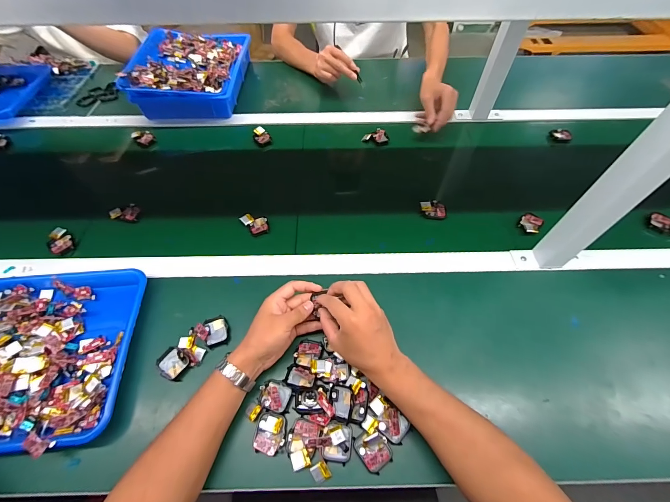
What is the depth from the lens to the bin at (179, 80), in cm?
84.5
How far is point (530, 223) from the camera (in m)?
0.593
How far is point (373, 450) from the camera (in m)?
0.389
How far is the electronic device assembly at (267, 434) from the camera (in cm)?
40.9
